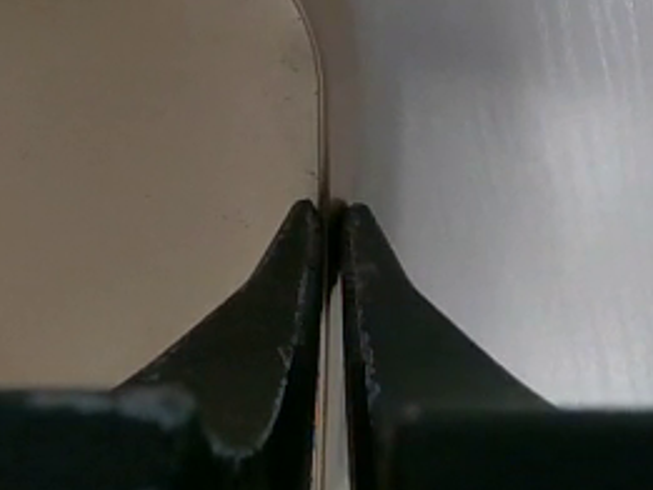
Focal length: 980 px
The distance between the lens and point (266, 288) is 108 millimeters.
Point (371, 3) sits 170 millimeters from the camera.
The camera's distance to point (61, 321) is greater than its distance to point (606, 51) by 65 millimeters.
